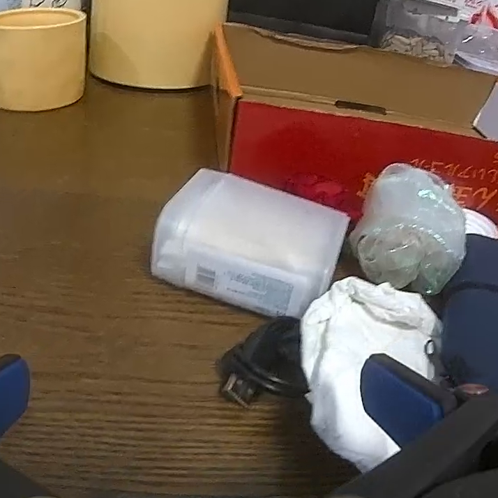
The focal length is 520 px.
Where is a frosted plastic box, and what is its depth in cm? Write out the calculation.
Location: (254, 247)
Edge pixels: (160, 215), (333, 273)
Apparent size = √((333 − 160)² + (273 − 215)²) = 182 px
Real size ≈ 8.3 cm
Depth = focal length × real size / apparent size = 520 × 8.3 / 182 = 23.7 cm
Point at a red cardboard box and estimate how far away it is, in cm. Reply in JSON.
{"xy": [312, 118], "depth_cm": 29.2}
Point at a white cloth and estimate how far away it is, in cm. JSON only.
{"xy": [359, 319], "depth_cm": 20.9}
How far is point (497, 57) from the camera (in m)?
0.652
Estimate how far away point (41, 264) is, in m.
0.263
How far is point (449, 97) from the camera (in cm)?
51.3
